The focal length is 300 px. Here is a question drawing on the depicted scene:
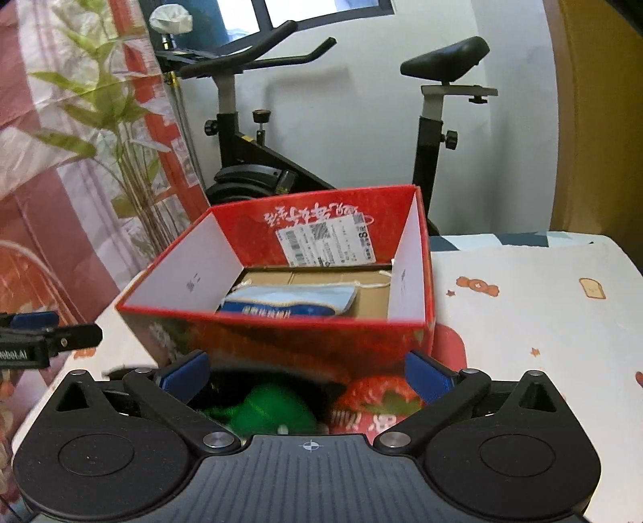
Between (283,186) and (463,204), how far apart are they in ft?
2.24

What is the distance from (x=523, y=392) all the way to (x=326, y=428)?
0.22 metres

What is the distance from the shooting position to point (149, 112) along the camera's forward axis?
588mm

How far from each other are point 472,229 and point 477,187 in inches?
7.21

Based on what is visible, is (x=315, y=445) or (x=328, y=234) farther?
(x=328, y=234)

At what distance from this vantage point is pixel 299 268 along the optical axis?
1.481ft

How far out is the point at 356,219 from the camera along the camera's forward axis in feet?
1.24

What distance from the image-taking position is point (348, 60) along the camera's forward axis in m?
0.81

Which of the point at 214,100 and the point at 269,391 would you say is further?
the point at 214,100

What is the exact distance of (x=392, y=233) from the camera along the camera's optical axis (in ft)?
1.23

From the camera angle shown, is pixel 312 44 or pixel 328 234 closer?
pixel 328 234

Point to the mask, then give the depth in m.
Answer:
(293, 297), 0.342 m

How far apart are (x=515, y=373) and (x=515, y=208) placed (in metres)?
0.67

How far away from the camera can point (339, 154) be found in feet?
3.39

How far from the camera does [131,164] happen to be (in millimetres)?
563

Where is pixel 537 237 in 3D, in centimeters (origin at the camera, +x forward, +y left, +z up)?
(40.2, -39.1, 7.4)

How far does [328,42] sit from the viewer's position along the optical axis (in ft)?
2.33

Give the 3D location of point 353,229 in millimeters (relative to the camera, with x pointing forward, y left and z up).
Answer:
(387, -58, 66)
